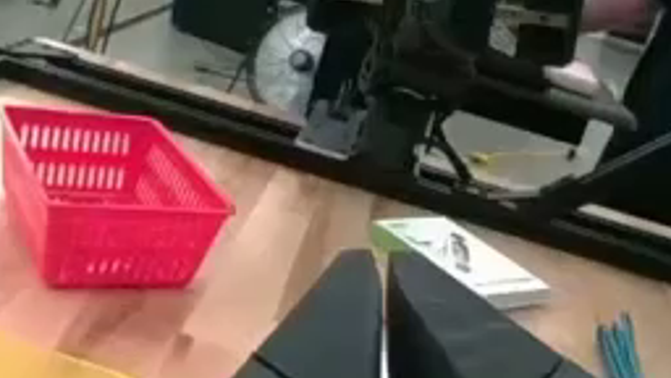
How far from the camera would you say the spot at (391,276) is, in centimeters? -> It's roughly 10 cm from the lens.
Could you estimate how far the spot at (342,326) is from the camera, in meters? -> Depth: 0.08 m.
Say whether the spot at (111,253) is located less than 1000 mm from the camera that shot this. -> Yes
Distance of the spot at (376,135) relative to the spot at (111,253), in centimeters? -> Somewhere around 31 cm.
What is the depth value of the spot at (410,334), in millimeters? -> It's about 88 mm away.
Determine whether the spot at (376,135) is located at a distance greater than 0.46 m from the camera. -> Yes
